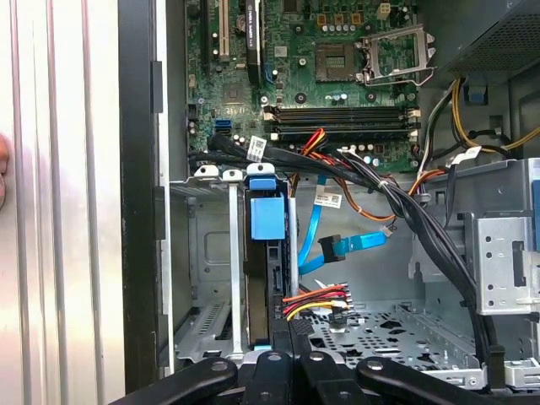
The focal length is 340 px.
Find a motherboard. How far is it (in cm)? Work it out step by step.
Location: (282, 69)
Opposite edges: (187, 86), (417, 86)
Span in pixels = 417 − 187 = 230 px
Physical span ≈ 24.3 cm
Depth = focal length × physical span / span in pixels = 340 × 24.3 / 230 = 35.9 cm
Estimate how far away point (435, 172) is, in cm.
32.6
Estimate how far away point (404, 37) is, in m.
0.352
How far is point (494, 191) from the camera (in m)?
0.241
